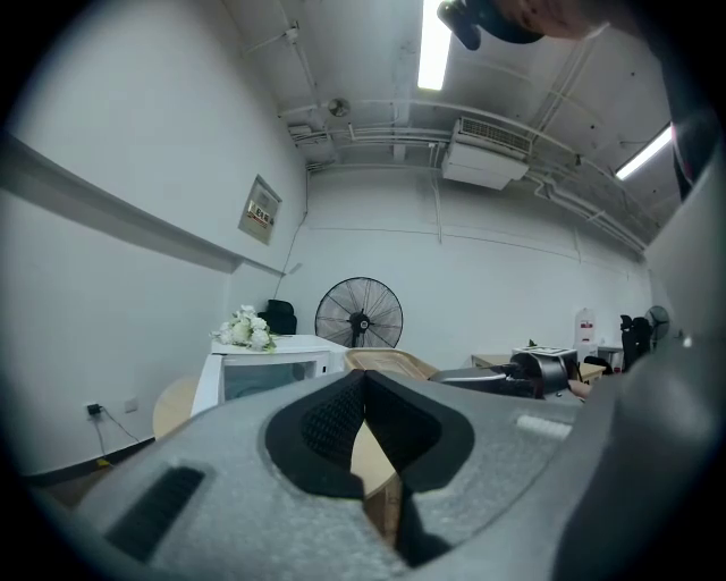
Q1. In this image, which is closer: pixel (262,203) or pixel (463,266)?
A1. Pixel (262,203)

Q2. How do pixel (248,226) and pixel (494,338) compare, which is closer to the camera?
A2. Pixel (248,226)

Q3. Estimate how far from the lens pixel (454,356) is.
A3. 5.8 feet

